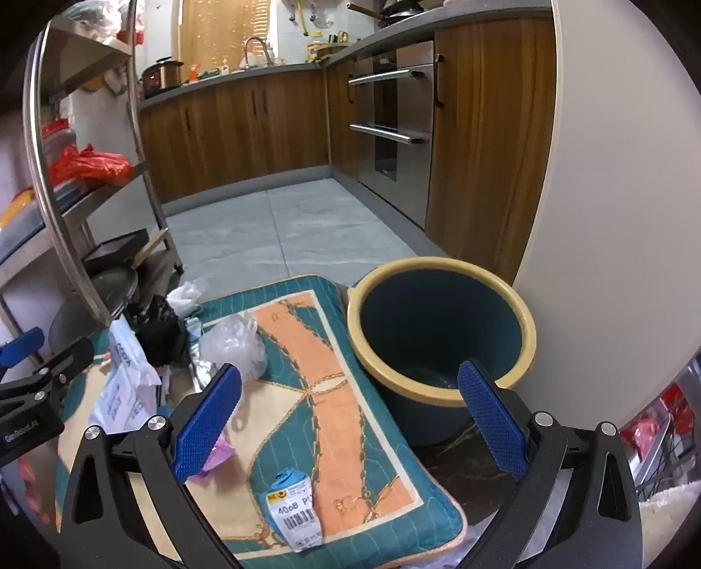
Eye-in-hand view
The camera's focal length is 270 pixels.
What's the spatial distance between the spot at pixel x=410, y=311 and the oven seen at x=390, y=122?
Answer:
28.2 in
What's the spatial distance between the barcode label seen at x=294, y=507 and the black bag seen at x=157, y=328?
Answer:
9.6 in
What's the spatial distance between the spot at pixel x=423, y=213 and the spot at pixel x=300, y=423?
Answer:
28.7 in
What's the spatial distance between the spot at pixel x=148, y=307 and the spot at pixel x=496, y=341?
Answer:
19.8 in
